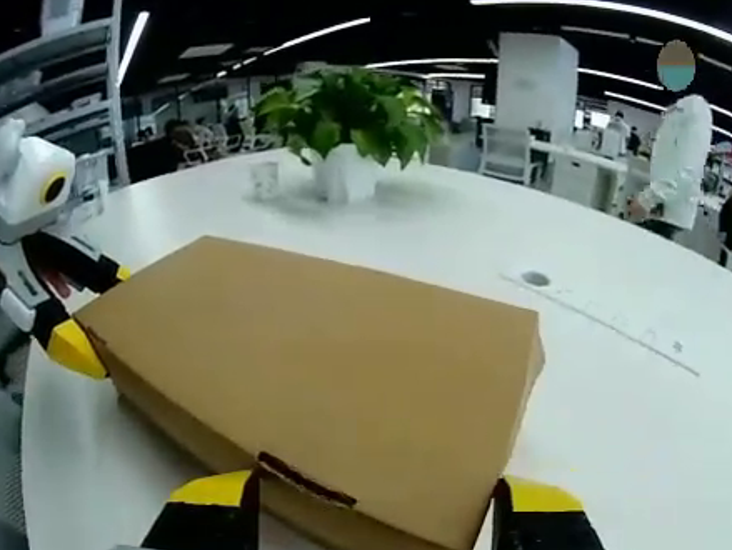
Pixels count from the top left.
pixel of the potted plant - (347, 135)
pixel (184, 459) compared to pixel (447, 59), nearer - pixel (184, 459)
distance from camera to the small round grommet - 429 mm
